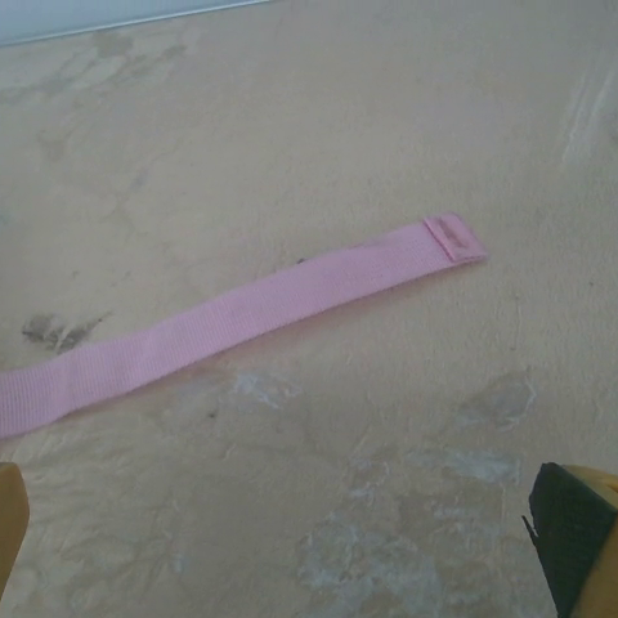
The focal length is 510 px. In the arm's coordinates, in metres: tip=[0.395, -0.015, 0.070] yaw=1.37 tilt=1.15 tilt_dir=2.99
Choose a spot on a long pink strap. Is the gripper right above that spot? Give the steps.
Long pink strap: at (5, 404)
Spot straight below the gripper: (304, 561)
Offset right in the image: about -0.105 m
Offset up in the image: about 0.052 m
Image right, in the arm's axes = (cos(yaw), sin(yaw)) = (cos(1.37), sin(1.37)) = (0.199, 0.980)
Image up, in the arm's axes = (-sin(yaw), cos(yaw)) = (-0.980, 0.199)
Move = offset right * image right + offset up * image up = -0.105 * (0.199, 0.980) + 0.052 * (-0.980, 0.199) = (-0.072, -0.093) m
Goal = tip + move = (0.395, -0.015) + (-0.072, -0.093) = (0.323, -0.108) m
Distance to move = sqrt((-0.072)^2 + (-0.093)^2) = 0.118 m
Lined up (within 0.02 m)? 0.118 >= 0.02, so no
